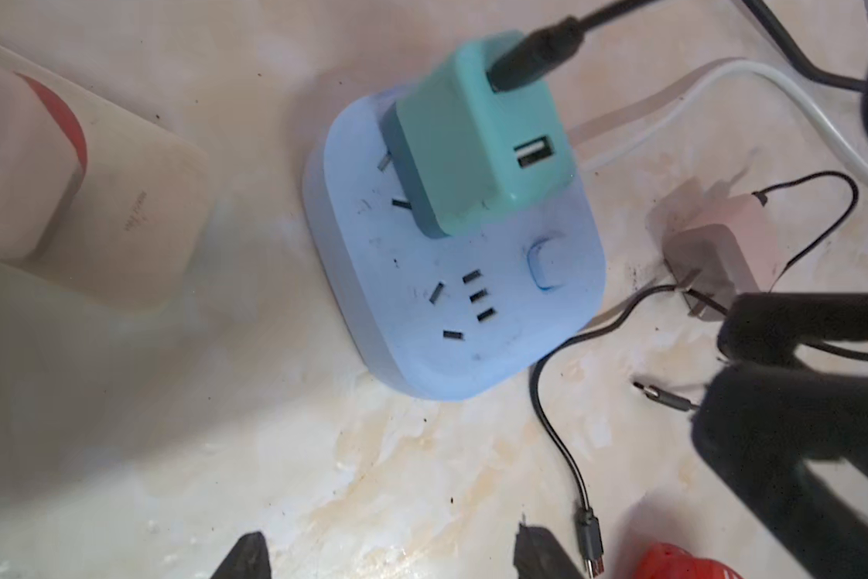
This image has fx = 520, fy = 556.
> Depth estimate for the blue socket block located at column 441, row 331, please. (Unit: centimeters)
About 16.3cm.
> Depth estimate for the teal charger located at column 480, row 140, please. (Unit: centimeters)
About 12.2cm.
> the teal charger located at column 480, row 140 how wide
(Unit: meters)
About 0.049m.
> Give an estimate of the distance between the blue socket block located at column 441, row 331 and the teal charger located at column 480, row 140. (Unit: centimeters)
About 6.2cm.
